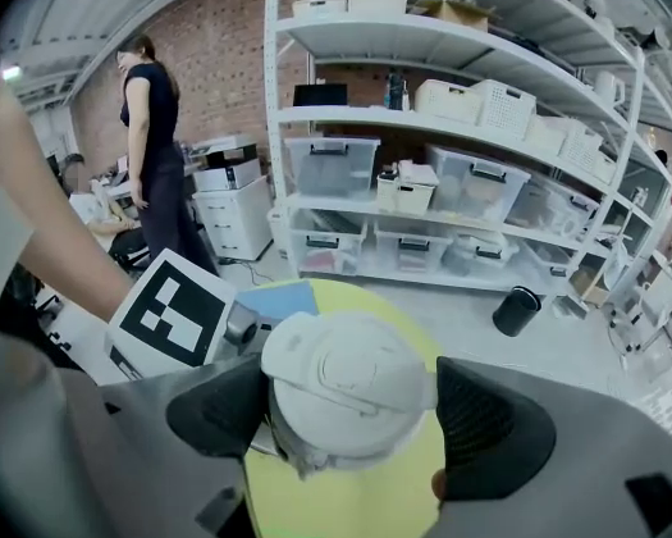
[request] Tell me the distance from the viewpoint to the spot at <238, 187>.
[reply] Depth: 123.3 centimetres.
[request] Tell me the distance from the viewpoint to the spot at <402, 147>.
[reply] Depth: 121.3 centimetres.
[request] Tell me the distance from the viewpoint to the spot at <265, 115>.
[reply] Depth: 130.2 centimetres.
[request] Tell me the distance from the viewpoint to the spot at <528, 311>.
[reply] Depth: 82.3 centimetres.
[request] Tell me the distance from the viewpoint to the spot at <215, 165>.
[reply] Depth: 123.2 centimetres.
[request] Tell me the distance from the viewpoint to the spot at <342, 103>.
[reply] Depth: 85.5 centimetres.
